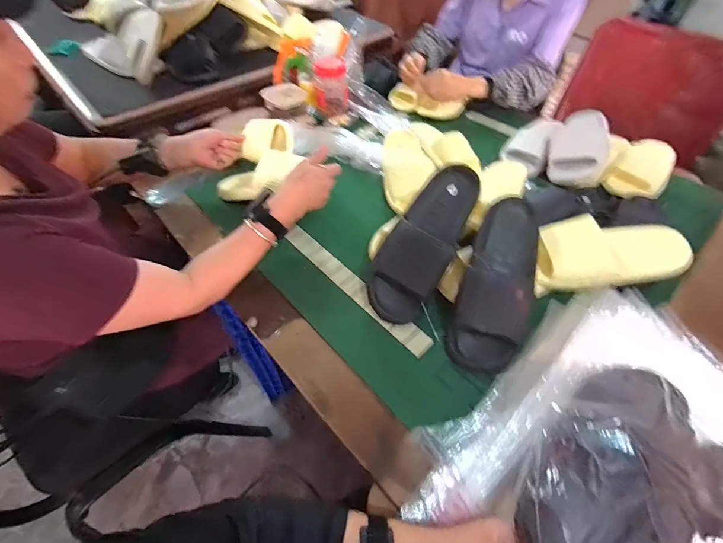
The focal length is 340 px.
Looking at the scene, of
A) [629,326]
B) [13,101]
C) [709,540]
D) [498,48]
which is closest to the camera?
[709,540]

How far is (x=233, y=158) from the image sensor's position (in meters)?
0.704

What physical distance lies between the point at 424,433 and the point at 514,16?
112.5 centimetres

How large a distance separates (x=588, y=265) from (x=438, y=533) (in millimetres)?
429

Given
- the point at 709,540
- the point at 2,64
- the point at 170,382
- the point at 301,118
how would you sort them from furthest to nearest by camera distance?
the point at 301,118, the point at 170,382, the point at 2,64, the point at 709,540

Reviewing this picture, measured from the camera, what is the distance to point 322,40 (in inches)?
37.86

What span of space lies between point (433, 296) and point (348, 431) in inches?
9.47

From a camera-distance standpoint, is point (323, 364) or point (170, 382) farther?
point (170, 382)

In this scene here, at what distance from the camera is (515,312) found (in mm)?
498

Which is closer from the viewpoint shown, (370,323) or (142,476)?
(370,323)

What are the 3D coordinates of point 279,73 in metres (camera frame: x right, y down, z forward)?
(-0.220, -0.529, 0.913)

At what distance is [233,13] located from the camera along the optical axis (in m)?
0.881

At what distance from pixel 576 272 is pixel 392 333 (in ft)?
1.001

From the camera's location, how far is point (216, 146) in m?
0.693

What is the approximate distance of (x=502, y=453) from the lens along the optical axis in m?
0.406

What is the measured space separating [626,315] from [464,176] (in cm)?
30.6

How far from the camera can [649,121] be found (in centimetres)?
97.9

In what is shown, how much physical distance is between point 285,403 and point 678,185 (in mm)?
1135

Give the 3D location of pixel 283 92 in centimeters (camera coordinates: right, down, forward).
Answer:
(-20.9, -48.0, 91.6)

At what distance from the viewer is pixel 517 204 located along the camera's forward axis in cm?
54.4

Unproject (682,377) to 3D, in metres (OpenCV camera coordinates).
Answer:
(0.410, 0.135, 0.436)

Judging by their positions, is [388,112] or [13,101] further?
[388,112]

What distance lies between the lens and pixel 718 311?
59.8cm
